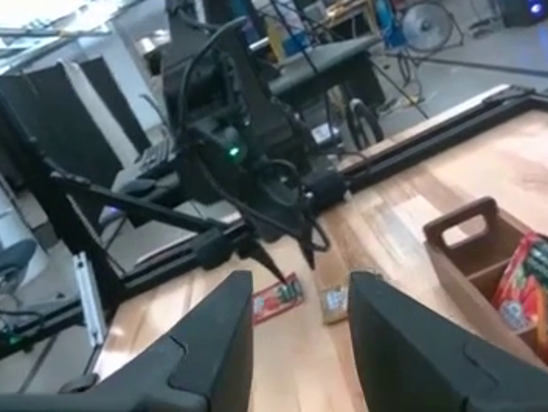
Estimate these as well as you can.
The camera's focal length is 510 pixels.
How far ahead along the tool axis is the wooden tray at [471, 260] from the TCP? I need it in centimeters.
33.0 centimetres

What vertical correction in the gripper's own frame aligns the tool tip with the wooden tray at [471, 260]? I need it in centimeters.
down: 16.2 centimetres

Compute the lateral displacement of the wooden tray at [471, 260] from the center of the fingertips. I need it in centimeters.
right: 19.4 centimetres

